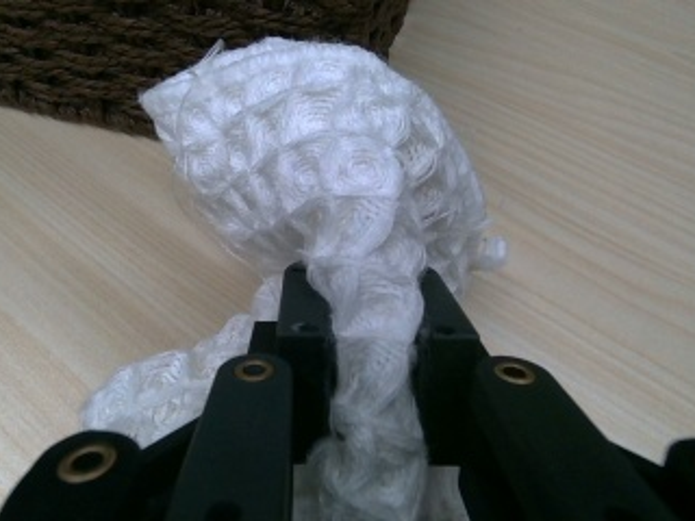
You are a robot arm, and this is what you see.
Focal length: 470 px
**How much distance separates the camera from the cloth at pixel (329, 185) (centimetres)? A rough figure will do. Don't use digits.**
nine centimetres

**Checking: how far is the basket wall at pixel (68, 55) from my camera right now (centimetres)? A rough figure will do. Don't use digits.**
seventeen centimetres

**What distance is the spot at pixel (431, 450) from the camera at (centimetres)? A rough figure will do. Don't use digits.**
eight centimetres

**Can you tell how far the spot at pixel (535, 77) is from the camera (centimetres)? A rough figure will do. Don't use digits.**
twenty-five centimetres

